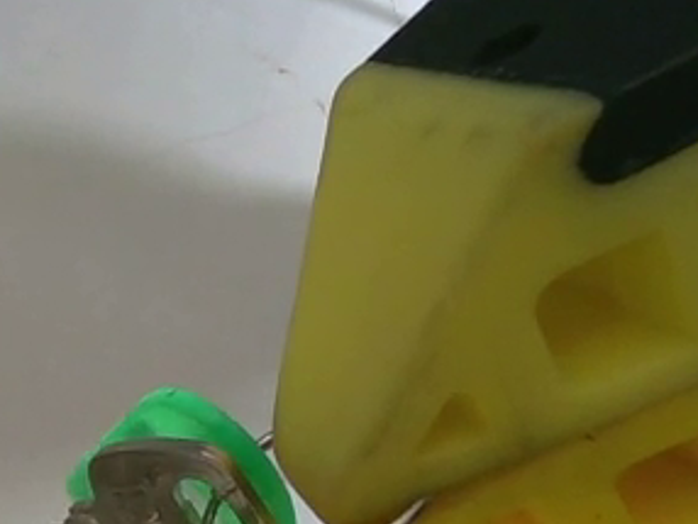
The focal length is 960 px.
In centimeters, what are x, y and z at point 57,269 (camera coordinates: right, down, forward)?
(-9.8, 0.2, 31.6)

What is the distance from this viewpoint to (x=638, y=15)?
69 mm

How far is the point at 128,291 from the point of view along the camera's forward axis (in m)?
0.325

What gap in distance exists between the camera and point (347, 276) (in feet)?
0.261

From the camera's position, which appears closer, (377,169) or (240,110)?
(377,169)

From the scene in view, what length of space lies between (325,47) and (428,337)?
1.329 ft

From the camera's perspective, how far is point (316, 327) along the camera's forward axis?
0.082 metres

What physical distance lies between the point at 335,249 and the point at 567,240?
0.021m

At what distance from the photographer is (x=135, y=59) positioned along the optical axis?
1.295ft

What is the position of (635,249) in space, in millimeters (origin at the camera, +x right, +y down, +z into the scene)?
(20, -1, 73)

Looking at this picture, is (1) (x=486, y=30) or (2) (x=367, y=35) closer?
(1) (x=486, y=30)

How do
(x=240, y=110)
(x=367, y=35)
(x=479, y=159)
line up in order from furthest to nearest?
(x=367, y=35)
(x=240, y=110)
(x=479, y=159)

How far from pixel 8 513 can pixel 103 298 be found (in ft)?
0.279

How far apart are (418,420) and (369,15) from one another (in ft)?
1.442

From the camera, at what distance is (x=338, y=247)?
82mm

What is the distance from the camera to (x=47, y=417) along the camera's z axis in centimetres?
28.2

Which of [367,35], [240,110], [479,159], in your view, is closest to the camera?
[479,159]

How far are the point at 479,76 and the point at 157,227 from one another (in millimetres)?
286

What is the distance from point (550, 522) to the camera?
0.262ft

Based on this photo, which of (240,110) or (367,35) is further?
(367,35)

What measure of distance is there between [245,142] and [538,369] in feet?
1.096

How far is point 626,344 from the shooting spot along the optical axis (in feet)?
0.245

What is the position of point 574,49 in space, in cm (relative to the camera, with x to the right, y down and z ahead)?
(1.5, -1.4, 6.9)
